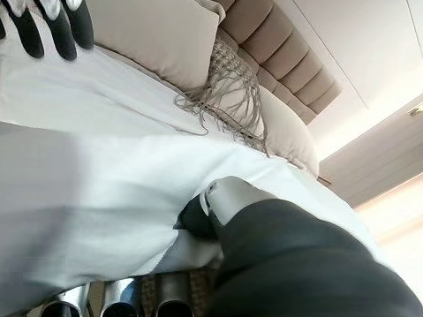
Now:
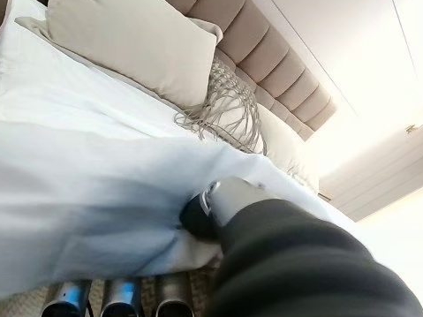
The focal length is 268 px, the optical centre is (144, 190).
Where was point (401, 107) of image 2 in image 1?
[406, 89]
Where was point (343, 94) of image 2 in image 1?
[348, 76]
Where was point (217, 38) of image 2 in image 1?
[220, 17]
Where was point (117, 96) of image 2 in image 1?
[118, 78]
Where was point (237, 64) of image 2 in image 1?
[240, 44]
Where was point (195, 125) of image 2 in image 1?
[196, 108]
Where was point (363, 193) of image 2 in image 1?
[363, 177]
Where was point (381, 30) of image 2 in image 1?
[388, 9]
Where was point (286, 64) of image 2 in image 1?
[290, 44]
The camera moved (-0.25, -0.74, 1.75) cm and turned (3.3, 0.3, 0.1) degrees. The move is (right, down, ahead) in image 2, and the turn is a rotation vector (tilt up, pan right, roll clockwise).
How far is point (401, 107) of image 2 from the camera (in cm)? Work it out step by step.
Match in image 1: (406, 89)
Lens distortion: small
Without the rotation = (406, 89) rotated by (-3.3, -0.3, -0.1) degrees = (398, 106)
Parallax in x = 398 - 401 = -3 px, too small to triangulate
Depth by eye ≈ 196.8 cm
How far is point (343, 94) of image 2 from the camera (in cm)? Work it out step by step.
Match in image 1: (348, 76)
Lens distortion: small
Without the rotation = (348, 76) rotated by (-3.3, -0.3, -0.1) degrees = (341, 94)
Parallax in x = 341 - 343 = -2 px, too small to triangulate
Depth by eye ≈ 173.4 cm
